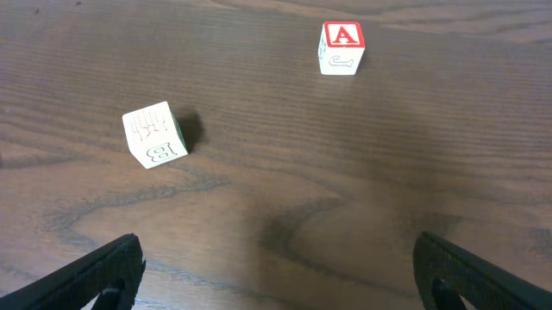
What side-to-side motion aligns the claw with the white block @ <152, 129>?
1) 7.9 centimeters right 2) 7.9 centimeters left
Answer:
2
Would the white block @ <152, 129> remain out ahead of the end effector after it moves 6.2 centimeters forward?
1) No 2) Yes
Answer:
2
